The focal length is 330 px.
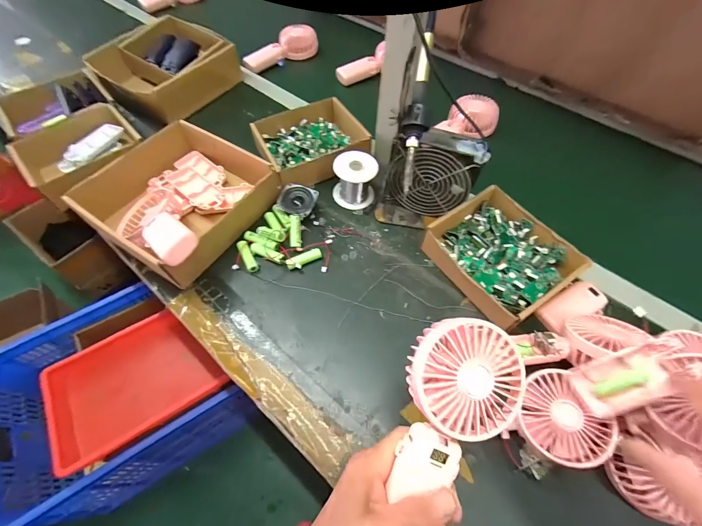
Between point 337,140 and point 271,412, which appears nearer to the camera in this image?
point 271,412

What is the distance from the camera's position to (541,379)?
34.6cm

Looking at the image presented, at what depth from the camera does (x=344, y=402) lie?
14.69 inches

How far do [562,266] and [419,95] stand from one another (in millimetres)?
291

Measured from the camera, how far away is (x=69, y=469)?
25.06 inches

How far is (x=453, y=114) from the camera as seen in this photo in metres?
0.610

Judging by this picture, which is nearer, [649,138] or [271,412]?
[271,412]

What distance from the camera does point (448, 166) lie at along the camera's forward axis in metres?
0.427

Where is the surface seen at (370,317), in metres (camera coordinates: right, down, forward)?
(0.026, 0.071, 0.423)

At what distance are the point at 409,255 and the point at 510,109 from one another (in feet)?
1.678

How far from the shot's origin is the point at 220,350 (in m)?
0.401

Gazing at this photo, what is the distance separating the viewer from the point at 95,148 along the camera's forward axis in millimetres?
555

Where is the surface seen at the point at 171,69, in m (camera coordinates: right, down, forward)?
(-0.342, -0.368, 0.621)

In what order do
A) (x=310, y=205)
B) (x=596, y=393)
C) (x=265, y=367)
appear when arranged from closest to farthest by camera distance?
(x=596, y=393) → (x=265, y=367) → (x=310, y=205)

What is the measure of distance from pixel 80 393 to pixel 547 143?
48.15 inches

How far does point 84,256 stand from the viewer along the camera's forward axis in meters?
1.032

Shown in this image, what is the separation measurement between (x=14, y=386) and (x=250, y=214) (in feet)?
2.664

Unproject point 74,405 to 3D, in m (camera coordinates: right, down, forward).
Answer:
(-0.639, 0.329, 0.752)

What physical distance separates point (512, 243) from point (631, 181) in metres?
0.476

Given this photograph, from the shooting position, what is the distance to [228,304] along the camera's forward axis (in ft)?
1.430

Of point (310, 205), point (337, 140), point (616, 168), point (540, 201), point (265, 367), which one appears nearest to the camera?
point (265, 367)

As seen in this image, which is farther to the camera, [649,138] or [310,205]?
[649,138]

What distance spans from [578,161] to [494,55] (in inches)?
12.12
